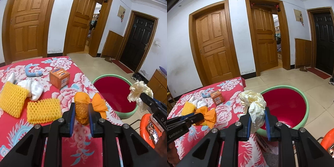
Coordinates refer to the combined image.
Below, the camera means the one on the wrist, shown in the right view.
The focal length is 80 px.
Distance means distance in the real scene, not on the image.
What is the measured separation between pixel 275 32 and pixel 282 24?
42.1cm

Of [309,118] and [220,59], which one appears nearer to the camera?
[309,118]

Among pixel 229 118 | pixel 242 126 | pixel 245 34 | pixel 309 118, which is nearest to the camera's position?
pixel 242 126

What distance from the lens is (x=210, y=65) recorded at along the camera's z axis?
171.5 cm

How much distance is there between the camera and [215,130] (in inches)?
2.49

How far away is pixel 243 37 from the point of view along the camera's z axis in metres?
1.41

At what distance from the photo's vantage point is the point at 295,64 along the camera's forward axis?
1903mm

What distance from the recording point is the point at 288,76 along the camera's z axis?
1606 mm

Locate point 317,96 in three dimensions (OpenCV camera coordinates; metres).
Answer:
(1.000, 0.186, 0.858)

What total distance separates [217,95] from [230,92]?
0.09m

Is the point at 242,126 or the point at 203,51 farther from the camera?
the point at 203,51

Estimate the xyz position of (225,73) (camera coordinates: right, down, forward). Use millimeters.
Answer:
(-621, -247, 1874)

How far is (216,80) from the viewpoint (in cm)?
188.9

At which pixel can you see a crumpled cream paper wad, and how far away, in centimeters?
(253,102), 10.7 centimeters

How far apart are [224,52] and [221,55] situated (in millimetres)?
85

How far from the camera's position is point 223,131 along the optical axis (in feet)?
0.22

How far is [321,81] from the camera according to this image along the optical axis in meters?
1.18

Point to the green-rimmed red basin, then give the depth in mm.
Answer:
(284, 106), 369 mm

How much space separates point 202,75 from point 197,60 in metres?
0.38
